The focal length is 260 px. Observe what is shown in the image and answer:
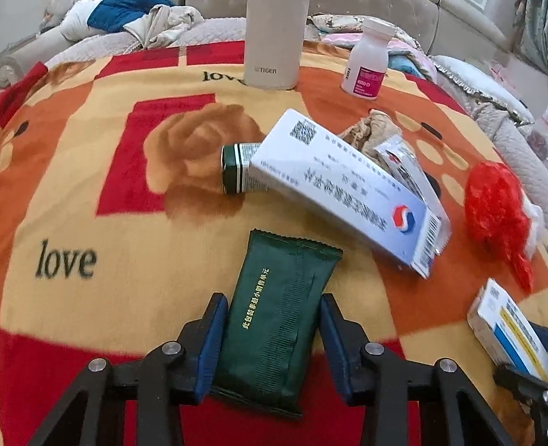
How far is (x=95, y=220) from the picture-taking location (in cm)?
14.0

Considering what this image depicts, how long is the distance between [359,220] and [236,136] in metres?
0.122

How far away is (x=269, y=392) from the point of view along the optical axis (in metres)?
0.090

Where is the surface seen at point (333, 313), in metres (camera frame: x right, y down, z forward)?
(0.025, 0.037, 0.099)

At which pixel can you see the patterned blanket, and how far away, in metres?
[68, 184], 0.154 metres

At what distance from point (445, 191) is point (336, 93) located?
17.1cm

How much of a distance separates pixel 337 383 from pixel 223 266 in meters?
0.085

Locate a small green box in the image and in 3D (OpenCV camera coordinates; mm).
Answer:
[238,168], at (-21, -32, 148)

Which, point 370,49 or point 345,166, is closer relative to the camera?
point 345,166

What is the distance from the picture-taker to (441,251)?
0.159 metres

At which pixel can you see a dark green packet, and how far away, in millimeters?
(276, 321), 107 millimeters

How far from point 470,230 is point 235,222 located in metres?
0.179

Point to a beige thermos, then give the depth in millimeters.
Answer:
(278,26), 201 millimeters

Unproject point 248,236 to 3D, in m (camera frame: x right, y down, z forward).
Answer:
(-0.015, 0.008, 0.147)

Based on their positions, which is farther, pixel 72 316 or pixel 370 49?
pixel 370 49

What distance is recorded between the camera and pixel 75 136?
0.187 m

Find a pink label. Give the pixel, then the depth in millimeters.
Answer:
(369, 68), 249 millimeters

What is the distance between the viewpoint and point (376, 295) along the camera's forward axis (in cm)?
13.4

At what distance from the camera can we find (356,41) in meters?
0.735

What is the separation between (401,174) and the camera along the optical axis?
156mm

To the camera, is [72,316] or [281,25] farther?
[281,25]

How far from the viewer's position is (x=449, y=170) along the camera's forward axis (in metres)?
0.220
